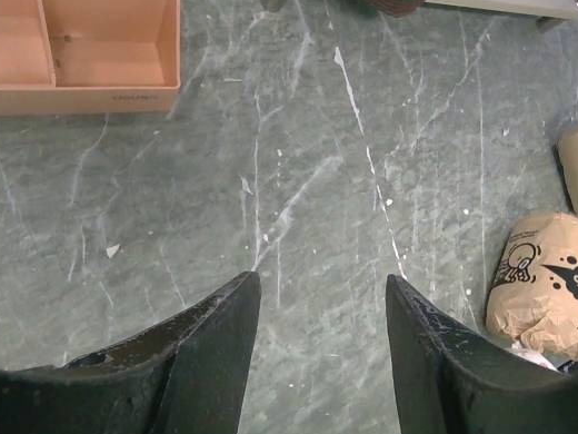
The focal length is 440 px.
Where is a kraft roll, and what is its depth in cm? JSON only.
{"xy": [546, 299], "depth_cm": 42.4}
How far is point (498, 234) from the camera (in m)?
0.540
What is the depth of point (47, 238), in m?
0.308
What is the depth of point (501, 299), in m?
0.454
